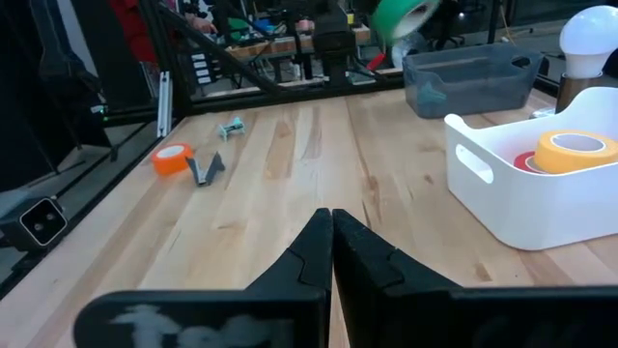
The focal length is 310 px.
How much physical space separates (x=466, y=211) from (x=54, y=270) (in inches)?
17.20

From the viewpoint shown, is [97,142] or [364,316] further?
[97,142]

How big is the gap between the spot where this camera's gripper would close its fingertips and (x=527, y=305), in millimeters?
76

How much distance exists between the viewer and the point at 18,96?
88.68 inches

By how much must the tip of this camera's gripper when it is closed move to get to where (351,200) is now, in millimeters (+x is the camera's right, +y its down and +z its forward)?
(39, 12, 258)

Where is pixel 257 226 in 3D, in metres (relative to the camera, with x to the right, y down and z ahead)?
(-0.056, 0.058, 0.349)

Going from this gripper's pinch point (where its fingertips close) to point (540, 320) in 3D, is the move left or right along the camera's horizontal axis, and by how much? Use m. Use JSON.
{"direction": "right", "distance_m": 0.016}

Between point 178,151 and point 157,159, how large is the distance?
3.3cm

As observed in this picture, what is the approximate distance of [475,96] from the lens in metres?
0.508

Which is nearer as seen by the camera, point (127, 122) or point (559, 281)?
point (559, 281)

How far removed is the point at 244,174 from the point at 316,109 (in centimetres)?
26.6

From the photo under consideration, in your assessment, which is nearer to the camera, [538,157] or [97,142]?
[538,157]

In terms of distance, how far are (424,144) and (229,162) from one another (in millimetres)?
296

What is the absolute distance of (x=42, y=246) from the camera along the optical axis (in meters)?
0.346

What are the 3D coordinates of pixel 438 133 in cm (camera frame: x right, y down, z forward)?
(20.0, -6.1, 48.1)

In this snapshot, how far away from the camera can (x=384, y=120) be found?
556 mm

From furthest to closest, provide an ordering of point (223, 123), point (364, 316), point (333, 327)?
point (223, 123) → point (333, 327) → point (364, 316)

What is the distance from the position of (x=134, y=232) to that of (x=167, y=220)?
0.124 feet

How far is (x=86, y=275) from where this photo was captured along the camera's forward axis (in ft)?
1.039

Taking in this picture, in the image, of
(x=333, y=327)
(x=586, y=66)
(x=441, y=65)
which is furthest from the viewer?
(x=441, y=65)

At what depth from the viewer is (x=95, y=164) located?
2517 millimetres

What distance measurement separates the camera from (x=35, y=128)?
2.376m

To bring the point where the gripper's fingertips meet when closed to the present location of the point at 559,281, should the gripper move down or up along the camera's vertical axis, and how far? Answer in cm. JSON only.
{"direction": "down", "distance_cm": 6.4}

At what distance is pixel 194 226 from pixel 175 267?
6.2 cm

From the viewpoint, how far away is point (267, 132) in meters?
0.580

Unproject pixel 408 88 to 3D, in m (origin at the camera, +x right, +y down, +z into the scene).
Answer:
(0.182, -0.154, 0.569)

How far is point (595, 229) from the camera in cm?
26.0
